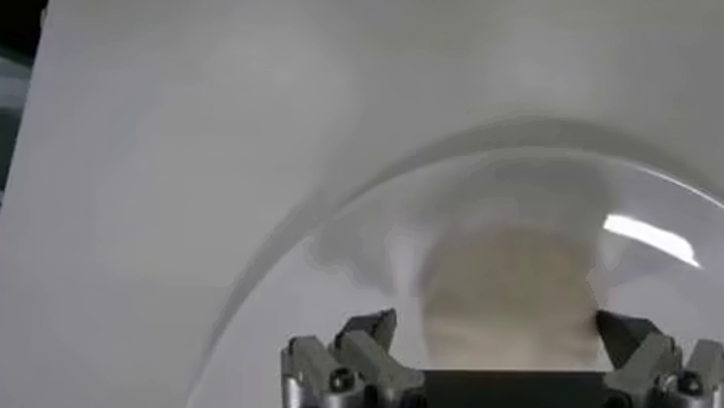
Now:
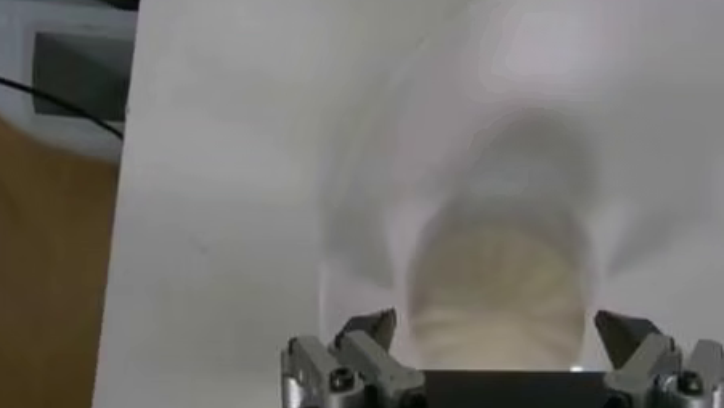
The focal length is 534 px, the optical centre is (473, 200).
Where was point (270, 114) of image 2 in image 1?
[137, 301]
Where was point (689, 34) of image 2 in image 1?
[586, 230]
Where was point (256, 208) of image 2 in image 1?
[111, 405]
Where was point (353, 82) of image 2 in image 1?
[229, 268]
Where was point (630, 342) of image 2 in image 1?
on the gripper
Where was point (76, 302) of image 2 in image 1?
hidden
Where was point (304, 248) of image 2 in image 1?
out of view
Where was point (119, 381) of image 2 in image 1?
out of view
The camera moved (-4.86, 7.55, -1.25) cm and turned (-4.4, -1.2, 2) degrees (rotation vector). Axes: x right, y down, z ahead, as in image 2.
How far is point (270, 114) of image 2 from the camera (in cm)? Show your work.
Same point in image 1: (137, 301)
Lens distortion: small
Corrected for the turn = (137, 301) rotated by (4.4, 1.2, -2) degrees = (159, 269)
Disparity in y = 269 − 114 = 155 px
Pixels from centre = 269 − 200 = 69 px
Depth = (focal length × move down − pixels from centre × move ahead) / disparity = (534 × 7.55 − 69 × (-1.25)) / 155 = (4031.7 − (-86.25)) / 155 = 4117.95 / 155 = 26.6 cm
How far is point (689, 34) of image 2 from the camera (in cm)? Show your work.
Same point in image 1: (586, 230)
Lens distortion: small
Corrected for the turn = (586, 230) rotated by (4.4, 1.2, -2) degrees = (598, 185)
Disparity in y = 185 − 34 = 151 px
Pixels from centre = 185 − 200 = -15 px
Depth = (focal length × move down − pixels from centre × move ahead) / disparity = (534 × 7.55 − (-15) × (-1.25)) / 151 = (4031.7 − 18.75) / 151 = 4012.95 / 151 = 26.6 cm
